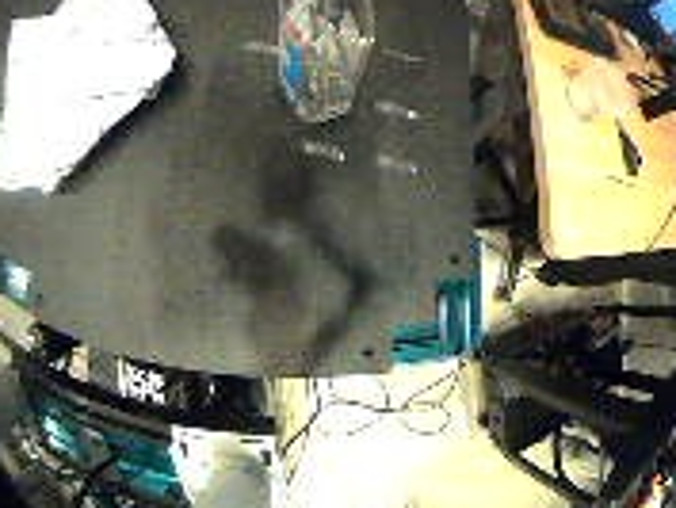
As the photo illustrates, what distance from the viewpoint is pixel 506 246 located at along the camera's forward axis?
121.7 centimetres

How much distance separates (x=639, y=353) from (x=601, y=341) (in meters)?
1.051

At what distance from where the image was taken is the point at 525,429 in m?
0.998

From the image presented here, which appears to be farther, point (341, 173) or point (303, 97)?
point (341, 173)

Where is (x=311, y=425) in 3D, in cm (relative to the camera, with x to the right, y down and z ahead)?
(-15.1, 69.5, 114.9)

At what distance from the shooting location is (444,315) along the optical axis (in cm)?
31.6

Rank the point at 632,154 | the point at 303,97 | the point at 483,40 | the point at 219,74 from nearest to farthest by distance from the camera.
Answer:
the point at 303,97 < the point at 219,74 < the point at 632,154 < the point at 483,40

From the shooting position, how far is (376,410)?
1171 millimetres

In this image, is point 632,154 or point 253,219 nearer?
point 253,219

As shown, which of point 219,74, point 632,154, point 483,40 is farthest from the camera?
point 483,40

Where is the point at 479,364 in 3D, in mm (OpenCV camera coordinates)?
(619, 554, 1230)

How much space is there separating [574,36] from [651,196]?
16.97 inches

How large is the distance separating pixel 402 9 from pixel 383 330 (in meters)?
0.398

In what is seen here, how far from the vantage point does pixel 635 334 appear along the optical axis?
1479 millimetres

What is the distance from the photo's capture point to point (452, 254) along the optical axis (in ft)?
0.986

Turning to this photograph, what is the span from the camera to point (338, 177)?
286mm

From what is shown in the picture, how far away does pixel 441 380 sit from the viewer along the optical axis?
120.7 centimetres

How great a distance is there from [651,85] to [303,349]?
39.57 inches

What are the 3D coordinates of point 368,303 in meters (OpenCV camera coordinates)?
(0.028, 0.049, 0.289)

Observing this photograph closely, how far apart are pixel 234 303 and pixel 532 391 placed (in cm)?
90.5

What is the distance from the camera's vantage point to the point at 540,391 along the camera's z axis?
27.56 inches

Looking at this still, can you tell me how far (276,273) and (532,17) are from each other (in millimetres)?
622

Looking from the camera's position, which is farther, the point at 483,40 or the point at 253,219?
the point at 483,40
